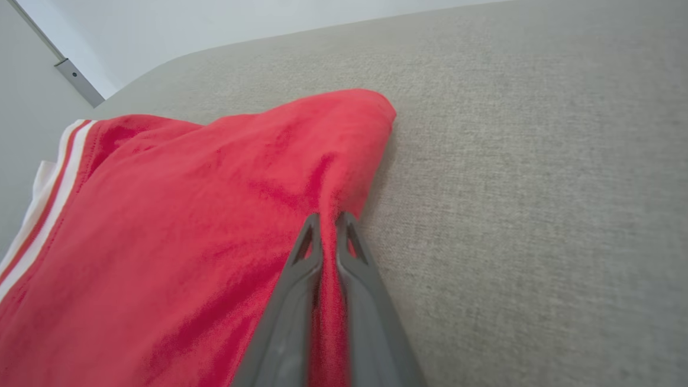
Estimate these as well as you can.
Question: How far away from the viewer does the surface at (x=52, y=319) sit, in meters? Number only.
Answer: 0.115

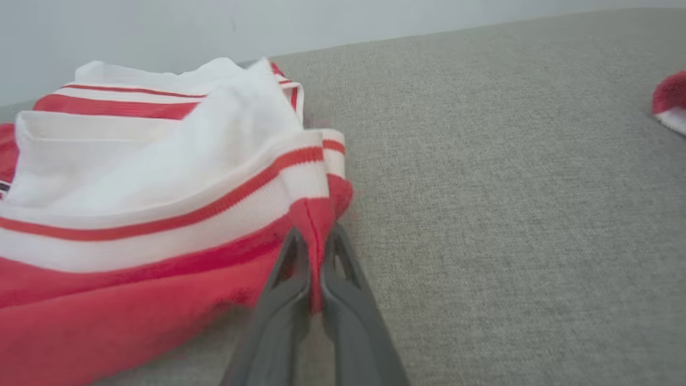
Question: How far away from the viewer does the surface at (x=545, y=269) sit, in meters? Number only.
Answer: 0.122

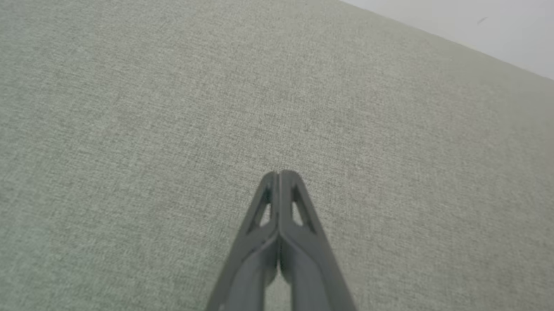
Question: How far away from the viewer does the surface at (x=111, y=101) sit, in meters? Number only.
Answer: 0.182

